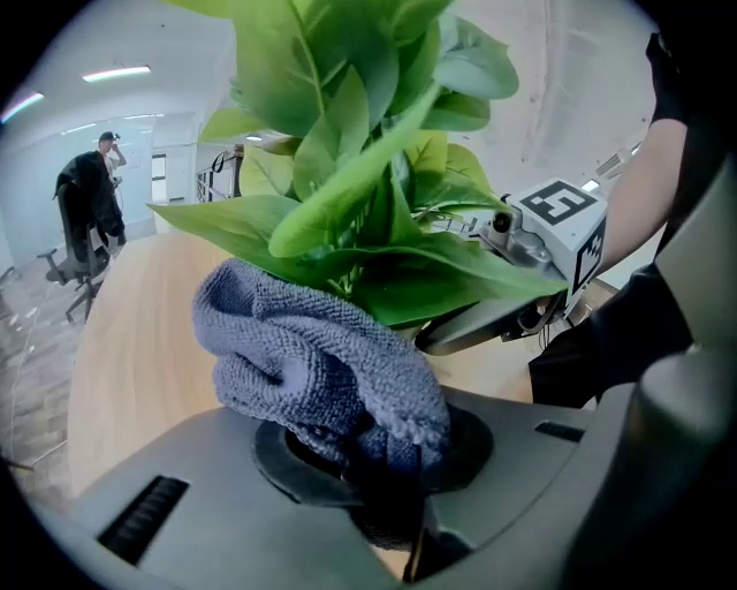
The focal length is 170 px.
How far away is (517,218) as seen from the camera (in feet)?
0.386

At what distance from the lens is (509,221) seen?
0.400 feet

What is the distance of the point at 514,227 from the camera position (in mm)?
120

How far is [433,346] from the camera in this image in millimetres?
111

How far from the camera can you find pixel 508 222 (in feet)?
0.404

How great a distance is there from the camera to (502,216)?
0.126 meters
